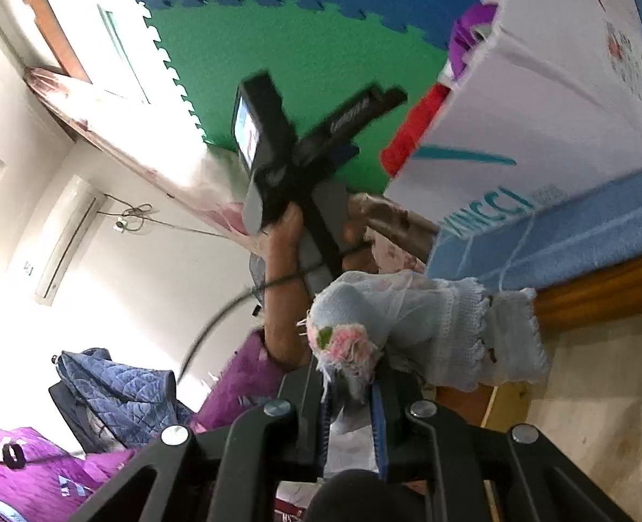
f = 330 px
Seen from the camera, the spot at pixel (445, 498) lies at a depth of 49 mm.
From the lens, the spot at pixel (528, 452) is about 56 mm away.
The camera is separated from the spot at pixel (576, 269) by 142 mm.
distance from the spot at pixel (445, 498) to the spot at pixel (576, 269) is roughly 153 mm
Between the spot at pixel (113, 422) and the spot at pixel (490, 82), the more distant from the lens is the spot at pixel (113, 422).
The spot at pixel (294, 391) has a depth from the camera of 94 mm.
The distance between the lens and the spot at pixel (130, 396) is 1113 mm.
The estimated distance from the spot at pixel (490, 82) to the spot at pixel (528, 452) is 161 mm.
